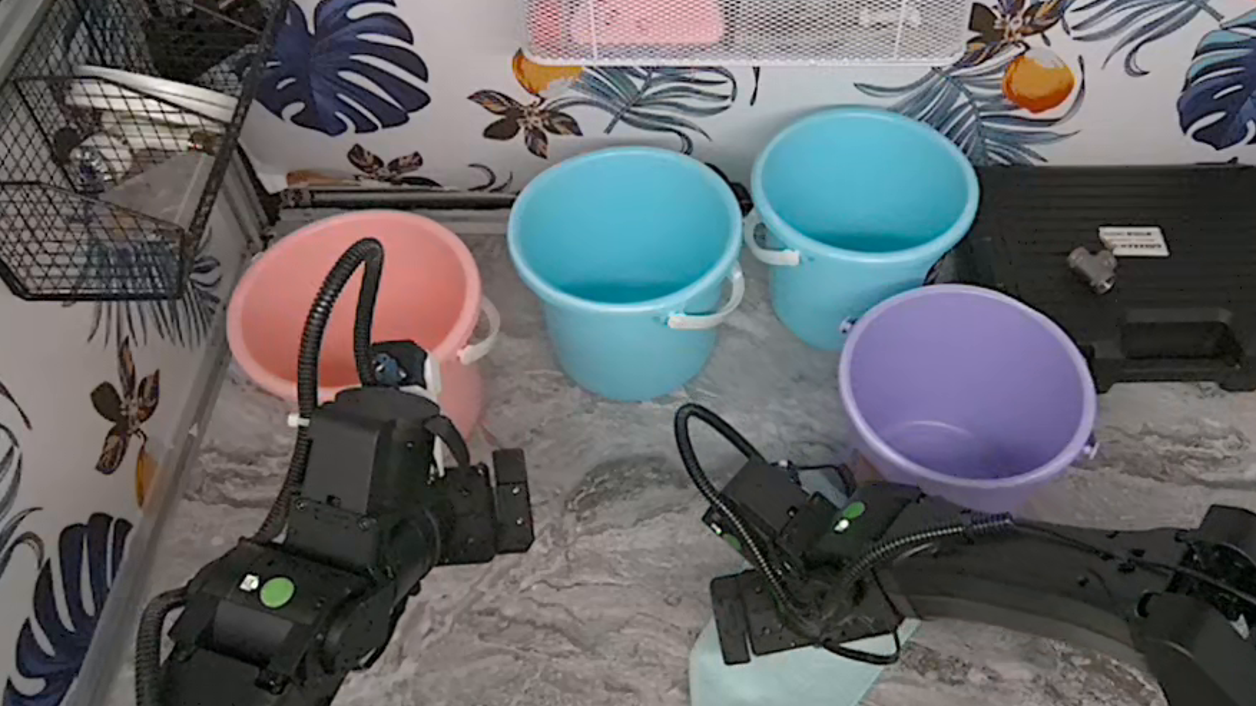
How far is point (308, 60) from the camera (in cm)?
111.5
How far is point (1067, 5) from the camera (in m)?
1.046
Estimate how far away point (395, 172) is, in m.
1.281
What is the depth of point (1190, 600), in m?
0.527
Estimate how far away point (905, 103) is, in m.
1.140
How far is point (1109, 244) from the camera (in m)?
1.115
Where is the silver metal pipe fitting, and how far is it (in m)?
(1099, 268), 1.075 m
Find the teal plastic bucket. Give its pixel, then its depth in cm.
(616, 242), 102.8 cm
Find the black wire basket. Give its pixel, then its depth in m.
(79, 152), 0.850 m
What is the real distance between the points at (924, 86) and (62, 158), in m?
0.799
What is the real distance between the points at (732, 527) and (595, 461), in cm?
32.2
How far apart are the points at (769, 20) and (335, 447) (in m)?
0.535
